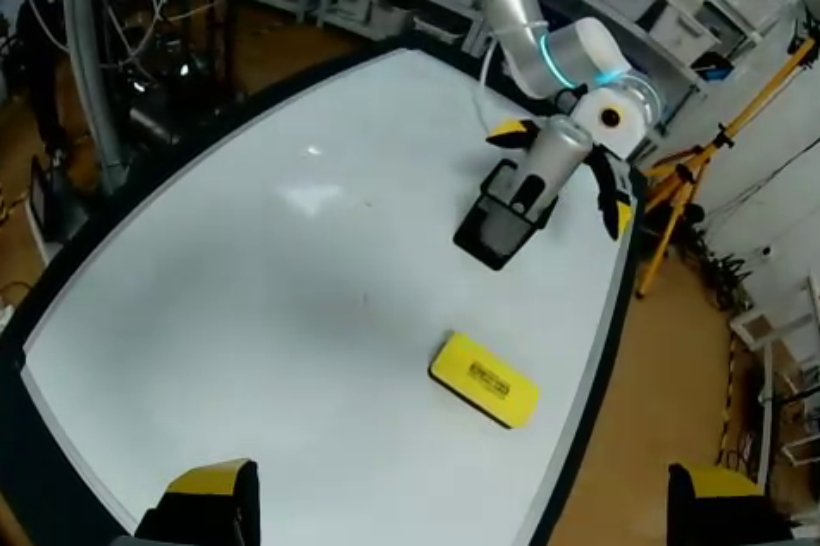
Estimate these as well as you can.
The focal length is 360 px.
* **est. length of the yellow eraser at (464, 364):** 11.2 centimeters
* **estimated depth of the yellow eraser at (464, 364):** 34.7 centimeters
